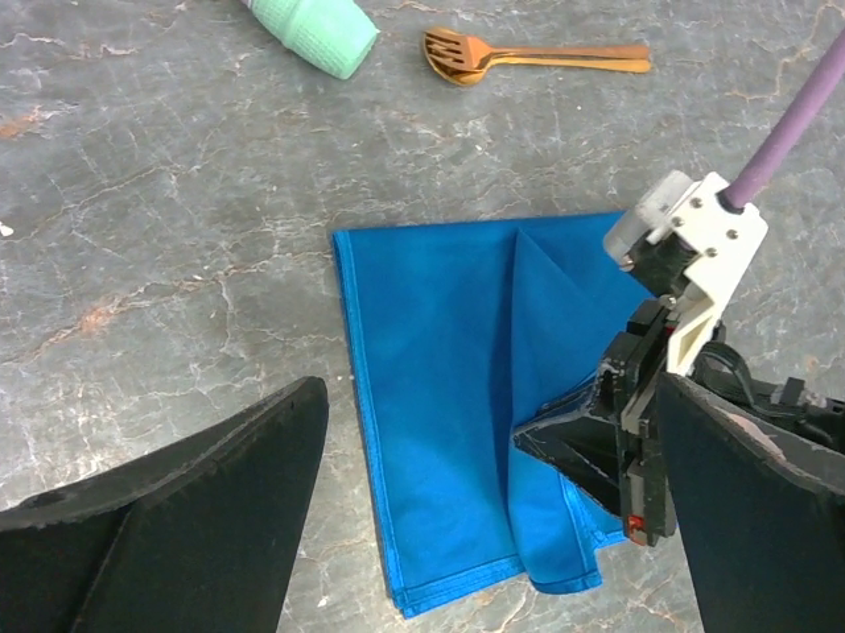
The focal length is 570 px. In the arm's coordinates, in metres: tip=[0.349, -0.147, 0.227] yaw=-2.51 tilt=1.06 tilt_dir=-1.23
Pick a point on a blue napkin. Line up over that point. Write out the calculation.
Blue napkin: pixel (489, 303)
Where the gripper would land: (327, 386)
Error right in the image ~ 0.106 m
Error up in the image ~ 0.055 m
Image right, in the arm's axes = (cos(yaw), sin(yaw)) = (cos(-2.51), sin(-2.51)) = (-0.807, -0.590)
Image up, in the arm's axes = (-sin(yaw), cos(yaw)) = (0.590, -0.807)
Move = error right * image right + error up * image up = 0.106 * (-0.807, -0.590) + 0.055 * (0.590, -0.807) = (-0.053, -0.107) m
New position = tip + move = (0.349, -0.147) + (-0.053, -0.107) = (0.296, -0.254) m
Distance to move = sqrt((-0.053)**2 + (-0.107)**2) = 0.119 m
Lined up before moving (within 0.02 m)? 0.119 >= 0.02, so no
